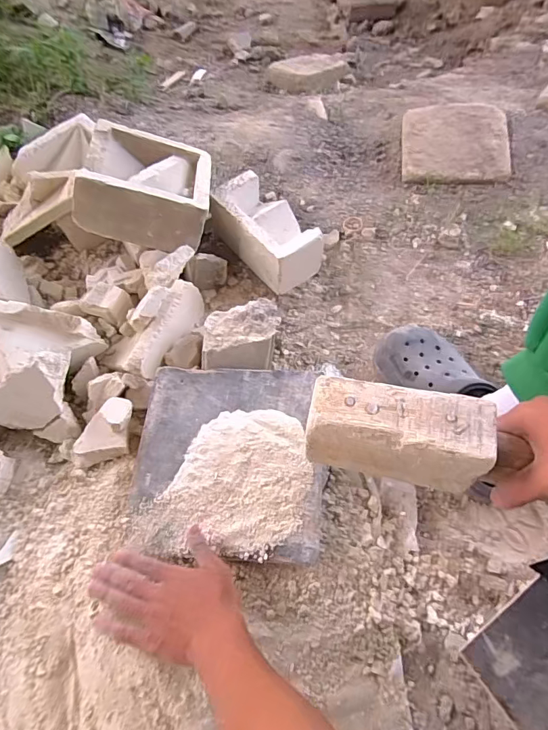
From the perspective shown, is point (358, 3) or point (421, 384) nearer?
point (421, 384)

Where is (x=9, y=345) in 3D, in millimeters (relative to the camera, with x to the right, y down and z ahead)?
(-377, -29, 644)

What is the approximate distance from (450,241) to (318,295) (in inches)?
10.48

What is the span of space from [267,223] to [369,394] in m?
0.49

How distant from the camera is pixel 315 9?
1.62 meters

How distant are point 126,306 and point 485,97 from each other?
0.96 meters

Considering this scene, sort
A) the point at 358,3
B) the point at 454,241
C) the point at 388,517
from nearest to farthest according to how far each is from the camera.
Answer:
1. the point at 388,517
2. the point at 454,241
3. the point at 358,3

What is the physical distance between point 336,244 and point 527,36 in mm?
909

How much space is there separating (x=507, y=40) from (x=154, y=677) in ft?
5.19

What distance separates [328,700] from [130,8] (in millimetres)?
2042

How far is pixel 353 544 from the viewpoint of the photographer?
0.56 metres

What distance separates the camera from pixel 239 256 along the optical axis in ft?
2.71

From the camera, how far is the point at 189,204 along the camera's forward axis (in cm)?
69.0

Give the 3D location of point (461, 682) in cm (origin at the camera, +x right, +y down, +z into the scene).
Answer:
(21.8, 36.9, 52.3)

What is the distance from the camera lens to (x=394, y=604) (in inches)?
21.67

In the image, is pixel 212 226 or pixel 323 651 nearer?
pixel 323 651

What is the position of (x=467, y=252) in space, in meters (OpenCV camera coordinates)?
(0.352, -0.206, 0.793)

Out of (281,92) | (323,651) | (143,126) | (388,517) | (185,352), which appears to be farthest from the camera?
(281,92)

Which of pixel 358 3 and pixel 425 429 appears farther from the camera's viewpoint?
pixel 358 3

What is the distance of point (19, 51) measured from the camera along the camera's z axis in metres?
1.00

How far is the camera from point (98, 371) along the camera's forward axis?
68.4 cm

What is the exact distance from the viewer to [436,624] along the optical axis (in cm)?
55.0

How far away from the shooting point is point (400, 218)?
83.1 cm
